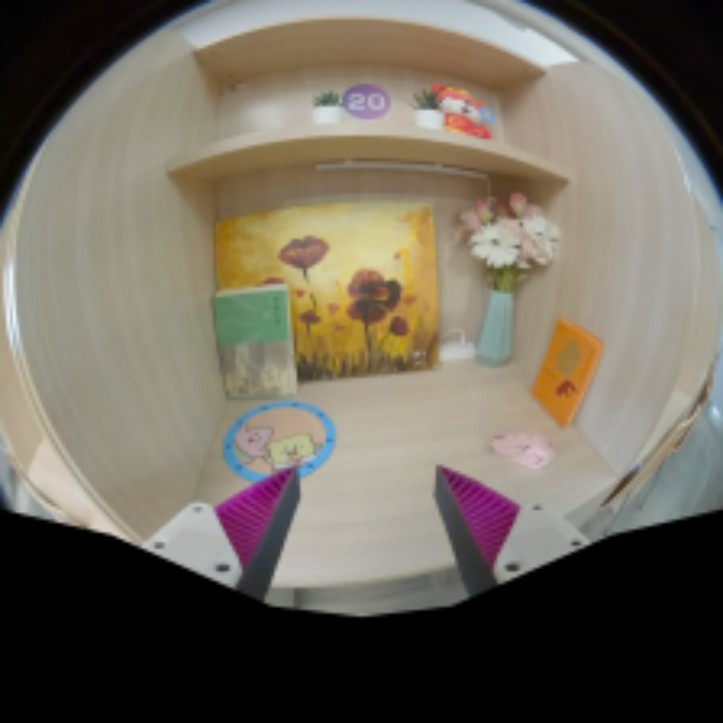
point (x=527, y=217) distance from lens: 487 millimetres
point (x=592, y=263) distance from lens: 371 millimetres
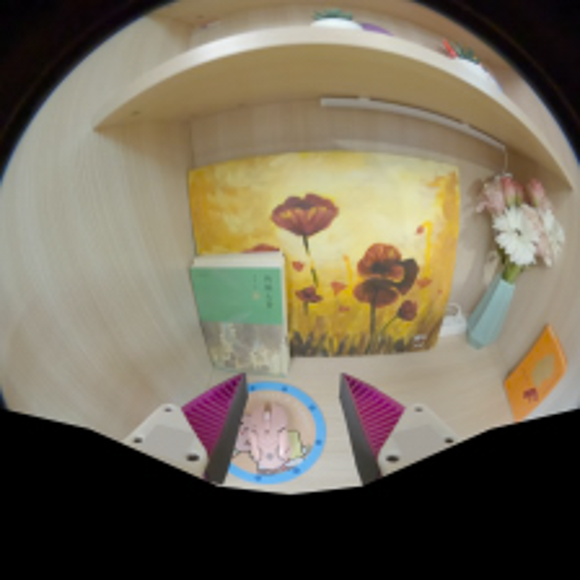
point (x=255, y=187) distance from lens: 346 millimetres
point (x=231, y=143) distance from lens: 337 millimetres
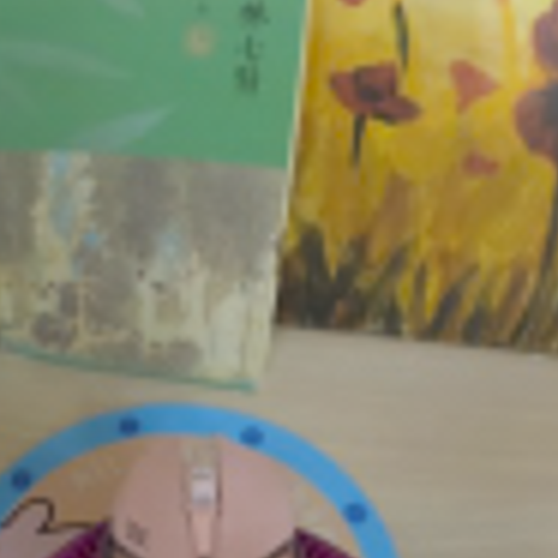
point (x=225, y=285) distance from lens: 270 millimetres
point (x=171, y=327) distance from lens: 282 millimetres
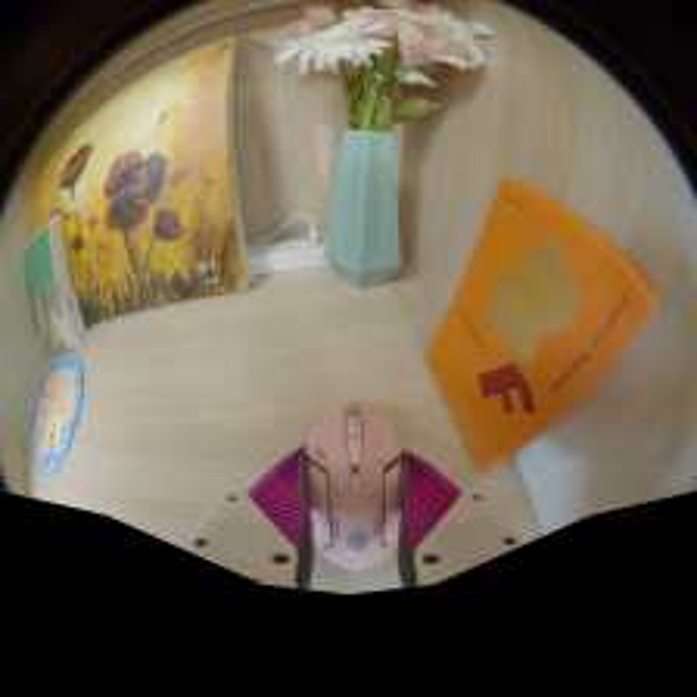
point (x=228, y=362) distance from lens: 267 millimetres
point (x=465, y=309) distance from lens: 200 millimetres
